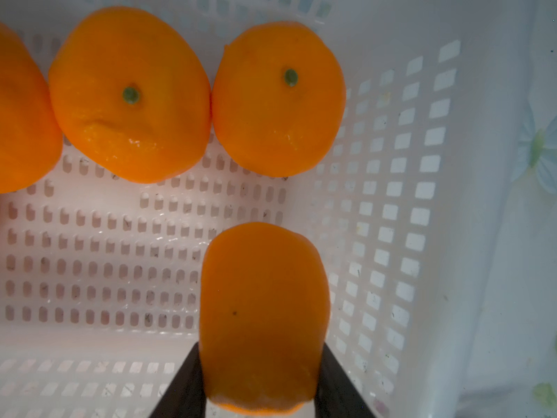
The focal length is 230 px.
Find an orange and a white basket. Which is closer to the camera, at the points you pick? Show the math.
Orange: at (128, 82), depth ~ 10.0 cm
White basket: at (66, 334), depth ~ 16.7 cm
Depths: 10.0 < 16.7
Answer: orange
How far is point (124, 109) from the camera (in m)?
0.100
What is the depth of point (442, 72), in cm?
10.5
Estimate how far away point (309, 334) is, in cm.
7.9
